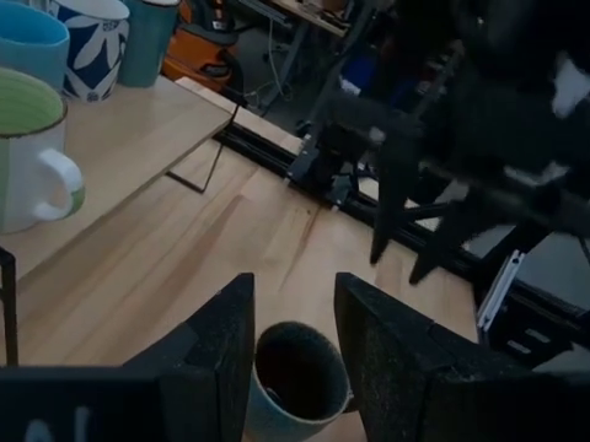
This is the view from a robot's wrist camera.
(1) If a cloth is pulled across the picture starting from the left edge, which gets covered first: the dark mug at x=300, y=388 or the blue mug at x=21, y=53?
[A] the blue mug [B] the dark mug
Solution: [A]
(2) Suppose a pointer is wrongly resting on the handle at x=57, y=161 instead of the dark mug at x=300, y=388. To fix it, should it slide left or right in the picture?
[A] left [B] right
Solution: [B]
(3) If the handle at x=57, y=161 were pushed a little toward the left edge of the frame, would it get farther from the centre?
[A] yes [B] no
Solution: [A]
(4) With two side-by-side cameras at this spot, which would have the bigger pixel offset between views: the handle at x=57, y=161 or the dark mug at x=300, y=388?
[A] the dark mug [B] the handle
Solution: [B]
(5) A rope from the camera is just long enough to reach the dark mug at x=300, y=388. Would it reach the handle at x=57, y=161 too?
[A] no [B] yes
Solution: [B]
